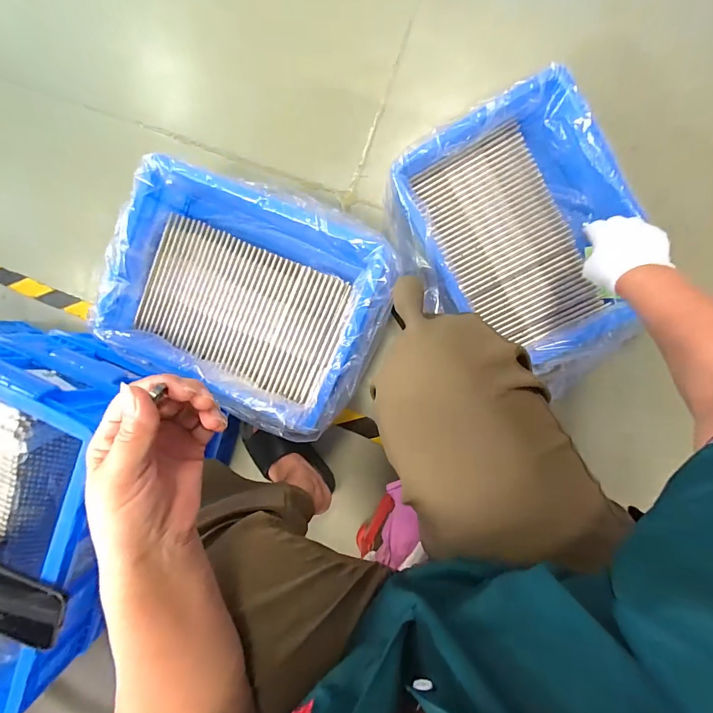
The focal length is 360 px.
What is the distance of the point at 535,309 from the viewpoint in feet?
2.159

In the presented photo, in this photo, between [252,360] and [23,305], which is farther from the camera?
[23,305]

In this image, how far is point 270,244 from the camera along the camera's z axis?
2.198ft

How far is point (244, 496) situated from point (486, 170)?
653 mm

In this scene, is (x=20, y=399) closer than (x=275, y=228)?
Yes

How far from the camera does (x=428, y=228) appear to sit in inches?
23.82

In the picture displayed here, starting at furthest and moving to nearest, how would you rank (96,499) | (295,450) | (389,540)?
(295,450)
(389,540)
(96,499)

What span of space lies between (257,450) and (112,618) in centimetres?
47.9

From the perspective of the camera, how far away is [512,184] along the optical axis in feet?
2.105

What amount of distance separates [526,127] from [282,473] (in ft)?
2.456

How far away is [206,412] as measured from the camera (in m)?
0.266

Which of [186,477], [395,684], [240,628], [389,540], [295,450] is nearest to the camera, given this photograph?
[395,684]

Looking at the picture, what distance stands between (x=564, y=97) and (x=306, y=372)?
0.587m

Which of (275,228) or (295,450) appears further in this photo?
(295,450)

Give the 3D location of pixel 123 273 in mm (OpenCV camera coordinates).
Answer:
(-377, -134, 587)

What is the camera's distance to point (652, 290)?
39.3cm

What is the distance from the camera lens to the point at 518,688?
6.93 inches

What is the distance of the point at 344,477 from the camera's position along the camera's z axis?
827 mm

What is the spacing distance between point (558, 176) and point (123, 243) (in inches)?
28.95

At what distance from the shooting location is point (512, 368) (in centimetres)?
27.3

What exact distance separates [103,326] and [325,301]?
14.30 inches

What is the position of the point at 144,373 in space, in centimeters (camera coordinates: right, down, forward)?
(-34.2, 2.7, 58.4)

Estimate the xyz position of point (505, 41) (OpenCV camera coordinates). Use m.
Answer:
(0.283, -0.598, 0.689)
